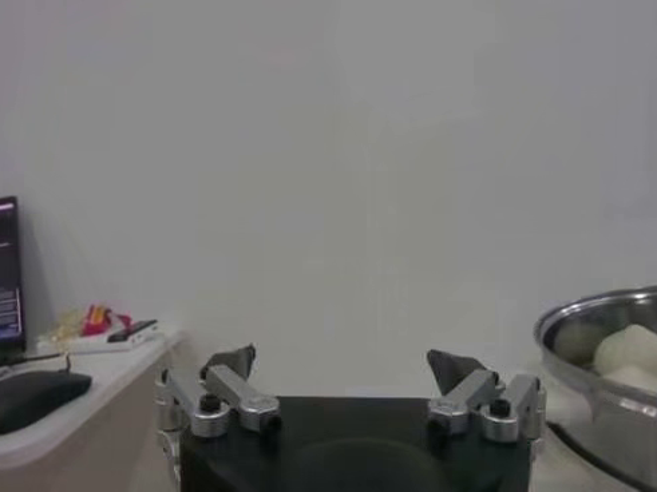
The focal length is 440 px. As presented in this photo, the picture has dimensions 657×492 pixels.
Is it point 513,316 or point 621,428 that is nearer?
point 621,428

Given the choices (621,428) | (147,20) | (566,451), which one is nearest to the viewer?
(621,428)

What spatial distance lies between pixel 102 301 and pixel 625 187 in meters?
0.832

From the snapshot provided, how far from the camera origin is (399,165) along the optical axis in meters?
0.658

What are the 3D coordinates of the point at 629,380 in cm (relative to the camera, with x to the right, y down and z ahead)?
(24.2, 10.8, 35.2)

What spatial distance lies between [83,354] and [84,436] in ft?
0.771

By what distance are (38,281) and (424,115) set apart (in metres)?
0.693

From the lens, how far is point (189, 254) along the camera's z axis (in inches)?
28.03

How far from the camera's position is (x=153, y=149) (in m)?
0.696

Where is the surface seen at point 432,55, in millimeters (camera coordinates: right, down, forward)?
(149, -273, 630)

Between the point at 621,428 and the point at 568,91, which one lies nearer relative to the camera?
the point at 621,428

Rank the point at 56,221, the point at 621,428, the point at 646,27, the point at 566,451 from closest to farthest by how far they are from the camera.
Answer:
the point at 621,428 → the point at 566,451 → the point at 646,27 → the point at 56,221

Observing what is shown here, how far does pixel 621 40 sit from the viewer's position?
59.7cm

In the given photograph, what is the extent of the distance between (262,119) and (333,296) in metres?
0.293

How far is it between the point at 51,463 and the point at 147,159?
0.575 meters

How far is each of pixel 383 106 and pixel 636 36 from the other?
0.350 metres

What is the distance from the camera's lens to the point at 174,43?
0.670m

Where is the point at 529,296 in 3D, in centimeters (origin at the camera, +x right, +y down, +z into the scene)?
(30.2, 7.6, 66.3)

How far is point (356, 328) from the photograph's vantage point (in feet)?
2.293

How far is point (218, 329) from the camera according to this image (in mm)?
723

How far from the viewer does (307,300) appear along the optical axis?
0.701 metres

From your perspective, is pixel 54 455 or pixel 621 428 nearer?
pixel 621 428

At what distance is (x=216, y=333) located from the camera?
724mm
